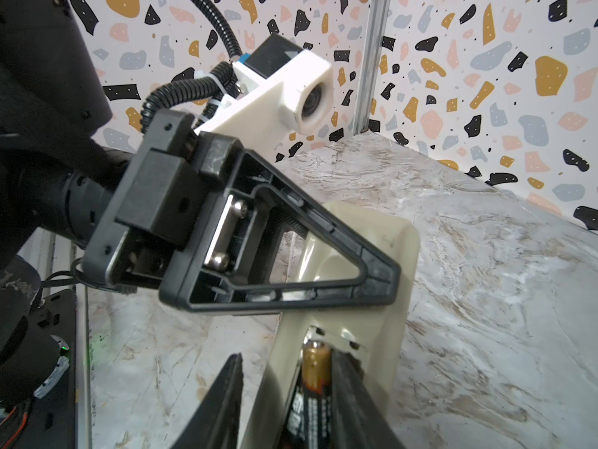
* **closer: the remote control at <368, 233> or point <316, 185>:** remote control at <368, 233>
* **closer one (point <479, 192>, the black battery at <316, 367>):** black battery at <316, 367>
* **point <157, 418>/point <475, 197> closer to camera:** point <157, 418>
